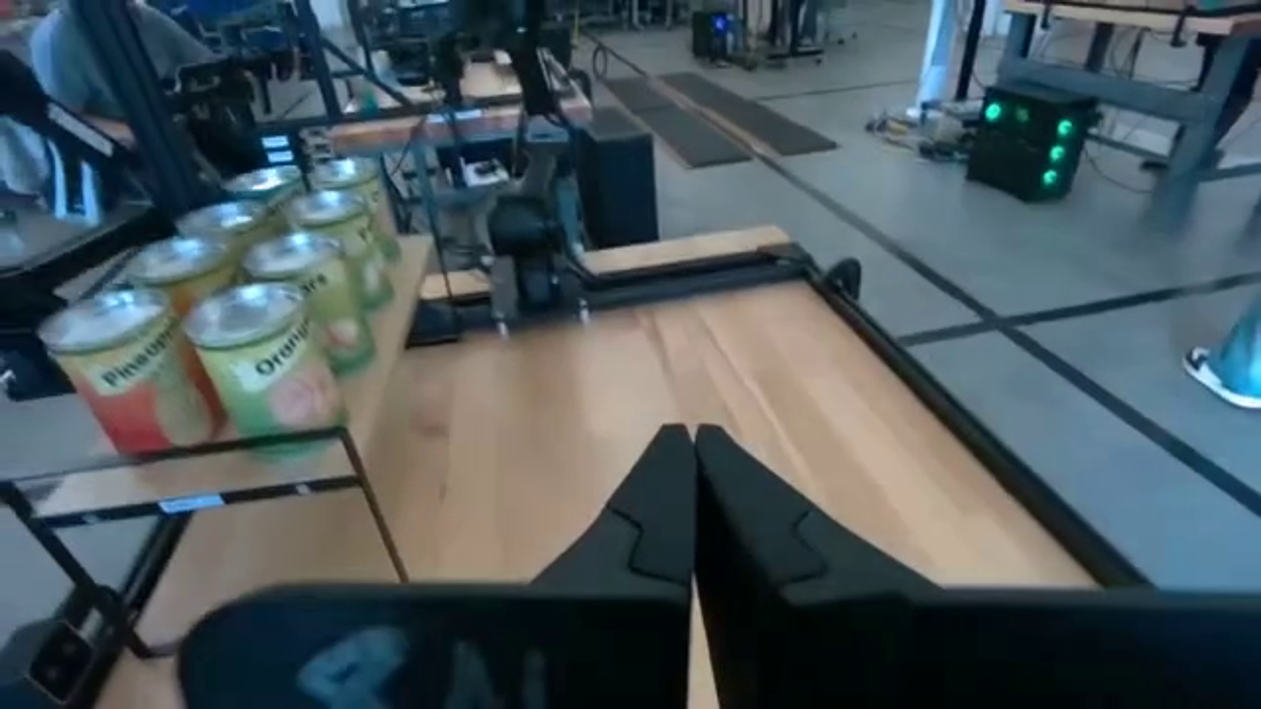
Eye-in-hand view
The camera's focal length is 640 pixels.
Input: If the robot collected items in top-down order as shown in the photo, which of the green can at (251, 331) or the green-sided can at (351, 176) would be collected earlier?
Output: the green-sided can
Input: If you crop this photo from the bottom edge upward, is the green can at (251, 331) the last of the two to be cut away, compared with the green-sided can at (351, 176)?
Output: no
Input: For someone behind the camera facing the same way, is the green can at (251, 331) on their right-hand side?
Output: no
